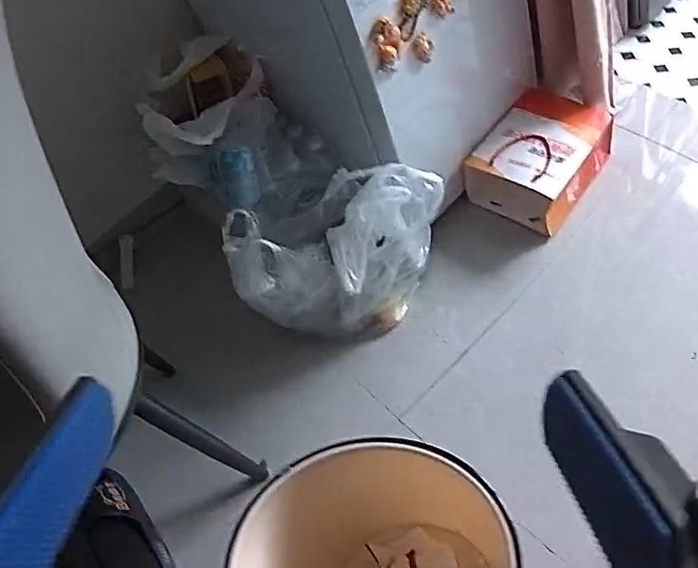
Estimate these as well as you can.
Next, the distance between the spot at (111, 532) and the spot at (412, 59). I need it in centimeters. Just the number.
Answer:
91.3
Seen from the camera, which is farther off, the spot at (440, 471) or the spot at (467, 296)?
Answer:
spot at (467, 296)
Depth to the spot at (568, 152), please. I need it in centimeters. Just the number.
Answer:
100.8
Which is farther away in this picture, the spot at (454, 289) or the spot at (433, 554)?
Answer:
spot at (454, 289)
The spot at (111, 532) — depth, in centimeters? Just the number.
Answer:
83.1
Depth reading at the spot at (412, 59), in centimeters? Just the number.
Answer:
86.4
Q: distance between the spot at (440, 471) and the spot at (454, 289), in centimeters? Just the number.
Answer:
60.3
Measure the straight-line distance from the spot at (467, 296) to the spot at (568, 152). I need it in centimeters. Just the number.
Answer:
33.1
